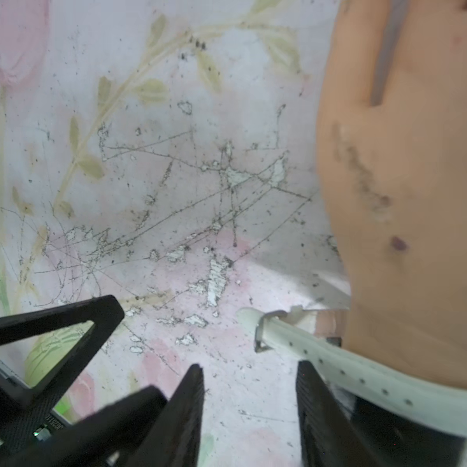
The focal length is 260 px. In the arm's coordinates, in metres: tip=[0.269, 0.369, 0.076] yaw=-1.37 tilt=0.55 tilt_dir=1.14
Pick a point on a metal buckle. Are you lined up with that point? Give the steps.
Metal buckle: at (259, 328)
Where the gripper would land: (270, 345)
Error right in the picture ≈ -0.005 m
Error up in the picture ≈ 0.006 m
Picture right, in the arm's axes = (cos(yaw), sin(yaw)) = (cos(-1.37), sin(-1.37)) = (0.199, -0.980)
Picture up, in the arm's axes = (-sin(yaw), cos(yaw)) = (0.980, 0.199)
Move = error right × picture right + error up × picture up = -0.005 × (0.199, -0.980) + 0.006 × (0.980, 0.199) = (0.005, 0.006) m
New position = tip + move = (0.269, 0.369) + (0.005, 0.006) = (0.274, 0.375) m
Length of the move = √(0.005² + 0.006²) = 0.008 m
Lined up (within 0.02 m)? 0.008 < 0.02, so yes
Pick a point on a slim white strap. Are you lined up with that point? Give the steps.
Slim white strap: at (461, 412)
Where the gripper would land: (270, 345)
Error right in the picture ≈ 0.066 m
Error up in the picture ≈ 0.001 m
Picture right, in the arm's axes = (cos(yaw), sin(yaw)) = (cos(-1.37), sin(-1.37)) = (0.199, -0.980)
Picture up, in the arm's axes = (-sin(yaw), cos(yaw)) = (0.980, 0.199)
Move = error right × picture right + error up × picture up = 0.066 × (0.199, -0.980) + 0.001 × (0.980, 0.199) = (0.014, -0.064) m
New position = tip + move = (0.269, 0.369) + (0.014, -0.064) = (0.283, 0.305) m
Length of the move = √(0.014² + (-0.064)²) = 0.066 m
Lined up (within 0.02 m)? 0.066 ≥ 0.02, so no
